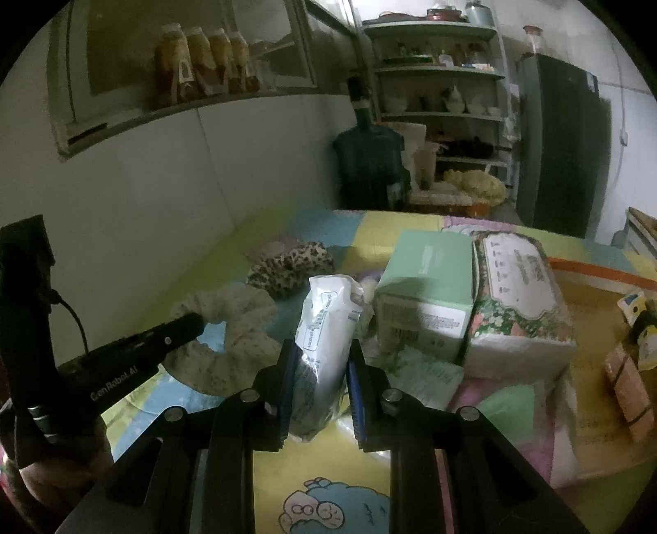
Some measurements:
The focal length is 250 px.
Report the depth value at point 312,139. Answer: 739mm.
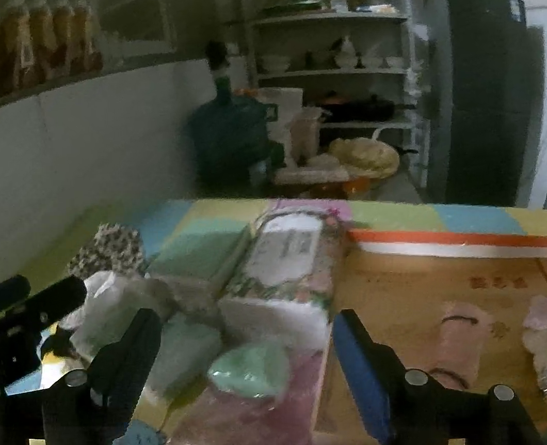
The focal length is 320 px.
Report the depth value at point 314,292. Answer: 227mm.
